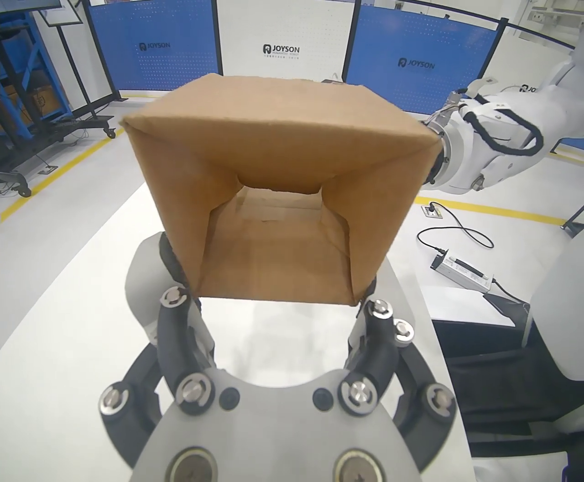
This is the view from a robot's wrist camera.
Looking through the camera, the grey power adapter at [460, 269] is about 108.8 cm away.
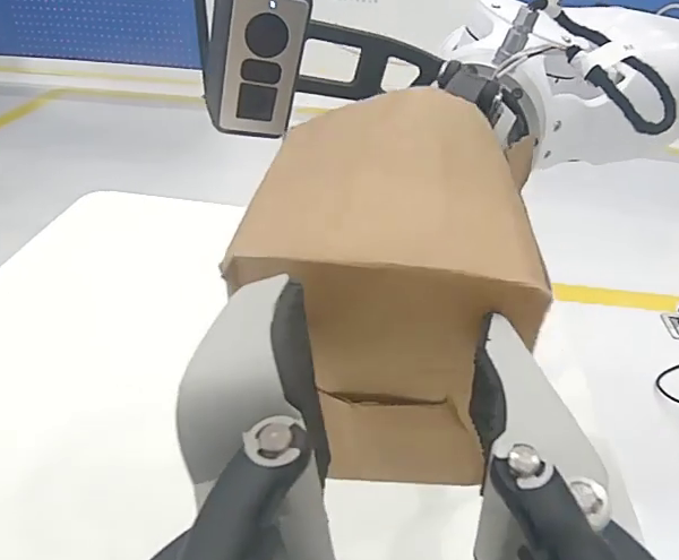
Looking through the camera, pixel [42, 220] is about 196.5 cm away.
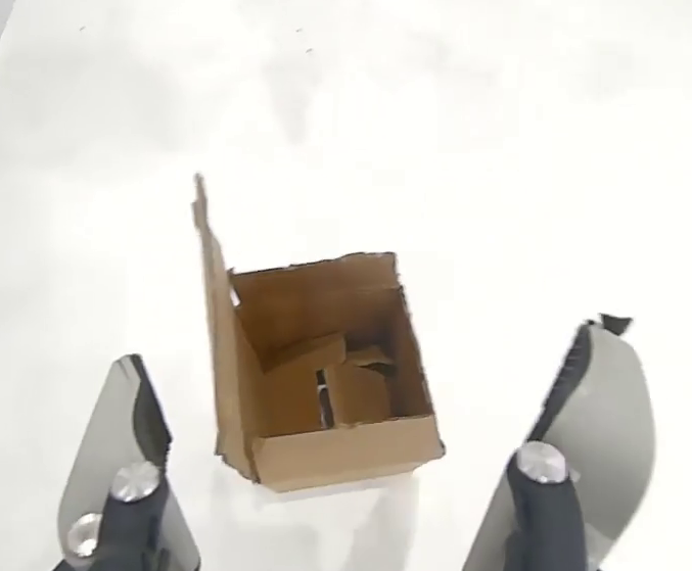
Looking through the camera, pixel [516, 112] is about 37.4 cm away.
